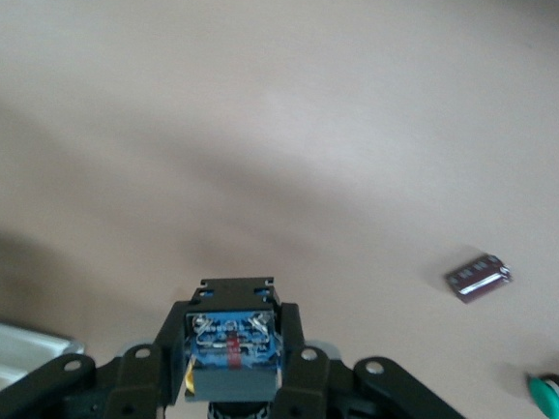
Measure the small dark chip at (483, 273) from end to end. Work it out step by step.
Physical size ≈ 5.7 cm
Opposite edges: (451, 290), (503, 263)
Size in pixels = √((503 - 451)² + (290 - 263)²) = 59 px
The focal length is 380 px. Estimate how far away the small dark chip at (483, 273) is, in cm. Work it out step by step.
Distance = focal length × physical size / size in pixels = 380 × 5.7 / 59 = 36.7 cm
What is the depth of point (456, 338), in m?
0.404
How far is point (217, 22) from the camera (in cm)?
39.6
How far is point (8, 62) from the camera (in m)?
0.427
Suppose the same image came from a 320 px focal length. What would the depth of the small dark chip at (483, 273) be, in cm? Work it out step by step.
Distance = focal length × physical size / size in pixels = 320 × 5.7 / 59 = 30.9 cm
